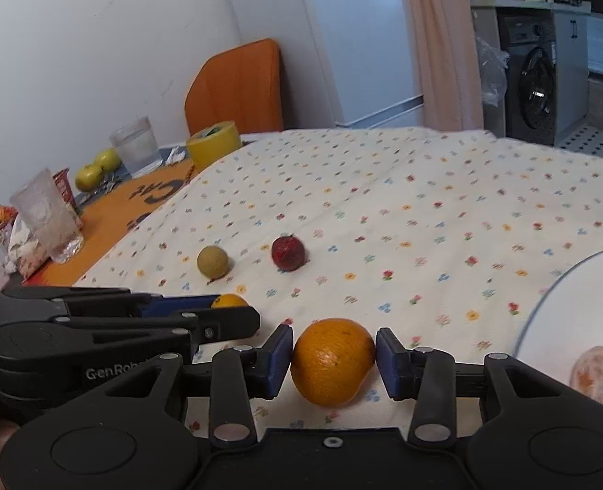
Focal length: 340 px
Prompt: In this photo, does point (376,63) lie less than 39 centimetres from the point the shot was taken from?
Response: no

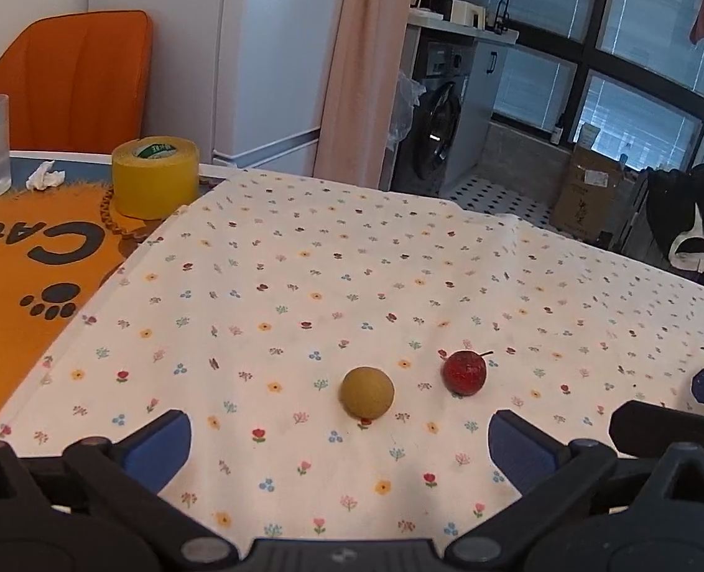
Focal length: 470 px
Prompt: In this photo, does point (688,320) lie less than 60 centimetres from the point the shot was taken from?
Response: yes

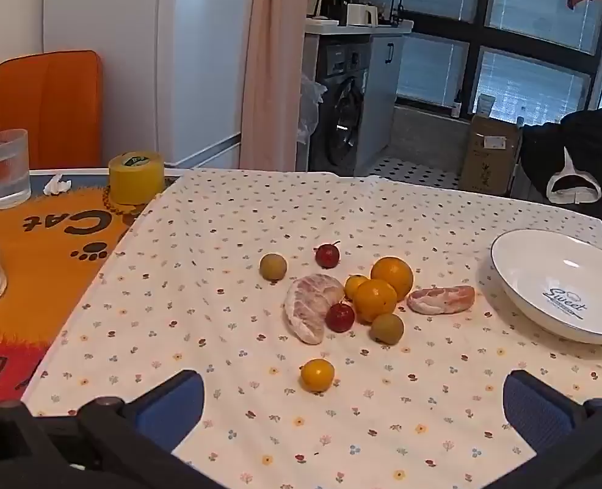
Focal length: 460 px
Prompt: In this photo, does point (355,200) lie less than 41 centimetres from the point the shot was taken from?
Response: no

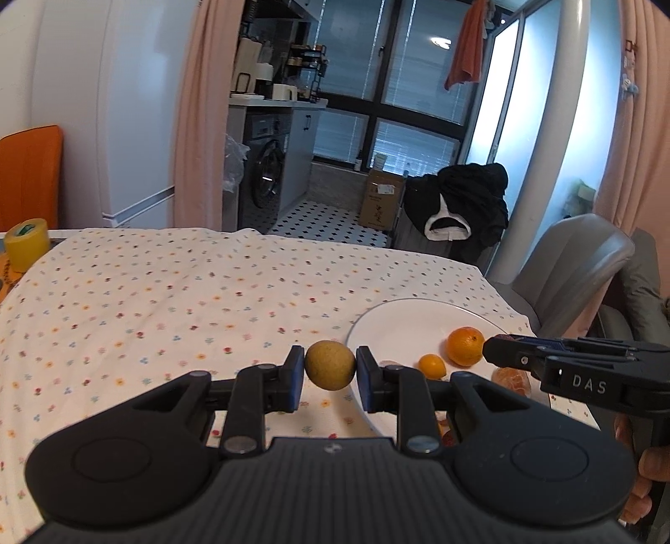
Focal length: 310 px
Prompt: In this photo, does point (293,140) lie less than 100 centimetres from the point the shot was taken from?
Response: no

